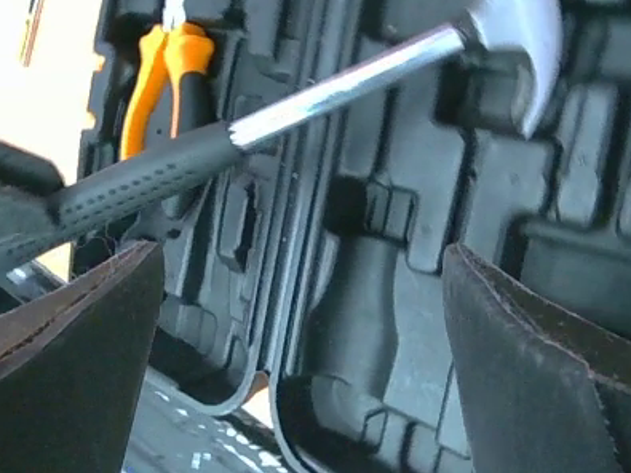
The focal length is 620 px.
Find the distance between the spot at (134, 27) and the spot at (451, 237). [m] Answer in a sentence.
The distance separating the spot at (134, 27) and the spot at (451, 237) is roughly 0.210m.
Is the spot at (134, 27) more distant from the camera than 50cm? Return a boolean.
False
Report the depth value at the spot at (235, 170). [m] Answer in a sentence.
In this image, the depth of the spot at (235, 170) is roughly 0.277m.
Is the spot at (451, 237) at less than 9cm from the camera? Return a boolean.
False
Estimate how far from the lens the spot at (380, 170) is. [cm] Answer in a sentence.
Along the camera's viewing axis, the spot at (380, 170) is 23.0cm out.
